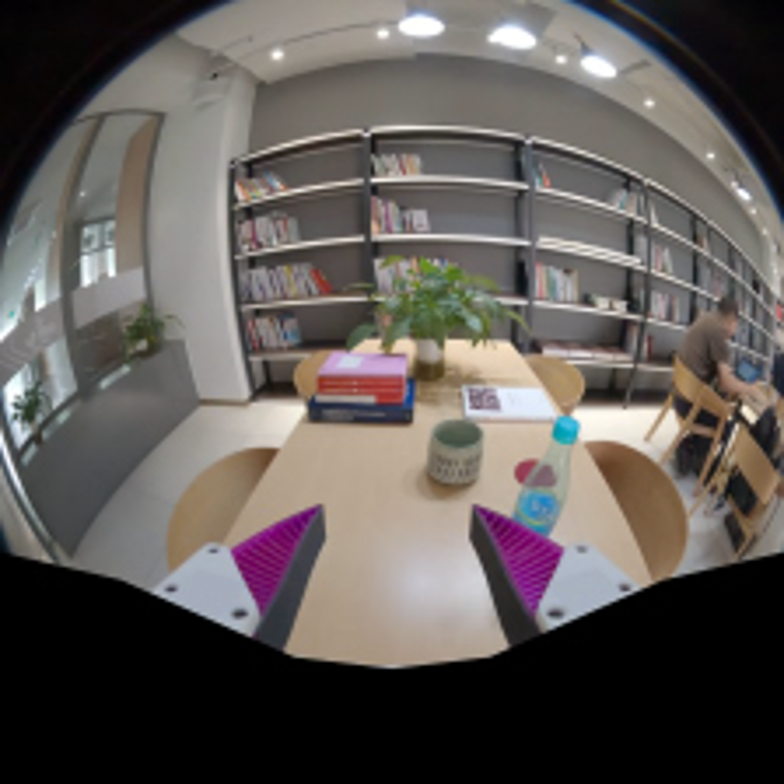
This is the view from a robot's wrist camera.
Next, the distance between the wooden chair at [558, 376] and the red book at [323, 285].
~172.9 cm.

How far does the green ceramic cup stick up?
~9.1 cm.

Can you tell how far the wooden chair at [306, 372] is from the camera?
~109.7 cm.

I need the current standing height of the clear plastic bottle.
~22.2 cm.

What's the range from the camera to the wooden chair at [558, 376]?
~112.1 cm.

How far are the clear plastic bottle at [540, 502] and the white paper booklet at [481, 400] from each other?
~48.2 cm.

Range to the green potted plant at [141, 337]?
~187.1 cm.

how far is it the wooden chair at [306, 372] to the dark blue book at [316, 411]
~41.6 cm.

